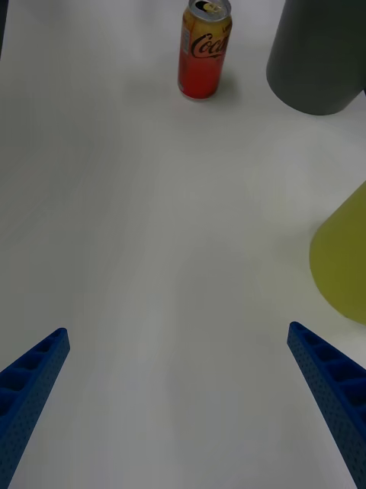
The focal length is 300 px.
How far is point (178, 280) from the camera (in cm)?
35.8
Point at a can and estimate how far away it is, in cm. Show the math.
Pixel: (201, 47)
Opposite edges: (179, 47), (226, 50)
Size in the image = √((226 - 179)² + (50 - 47)²) = 47 px
Physical size ≈ 6.1 cm
Distance = focal length · physical size / size in the image = 300 · 6.1 / 47 = 38.9 cm
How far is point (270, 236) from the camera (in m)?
0.397
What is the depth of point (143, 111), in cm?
43.3
